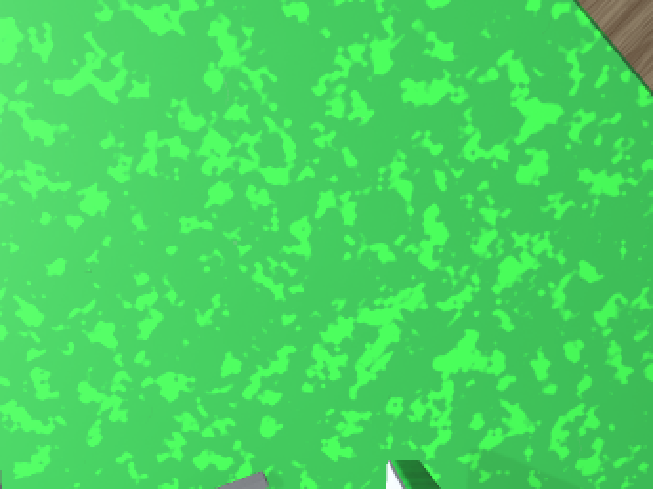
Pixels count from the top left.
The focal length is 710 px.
- Which one is more in the foreground, pixel column 31, row 157 or pixel column 497, row 186?
(A) pixel column 497, row 186
(B) pixel column 31, row 157
- B
- Q: distance between pixel column 506, row 310 and pixel column 31, row 157?
(A) 28 cm
(B) 51 cm
(C) 9 cm
(D) 16 cm
- D
- Pixel column 506, row 310 is how far from the camera?
(A) 7 cm
(B) 24 cm
(C) 45 cm
(D) 13 cm
- B
- Can you tell how far pixel column 214, row 276 is from the camera?
(A) 42 cm
(B) 22 cm
- B
- what depth is pixel column 384, row 211 at
(A) 122 cm
(B) 23 cm
(C) 40 cm
(D) 70 cm
- B
- Guess how far pixel column 287, row 266 is from the lens.
(A) 8 cm
(B) 16 cm
(C) 22 cm
(D) 11 cm
- C
- From the camera, how far is pixel column 228, row 262?
(A) 6 cm
(B) 22 cm
(C) 12 cm
(D) 3 cm
- B
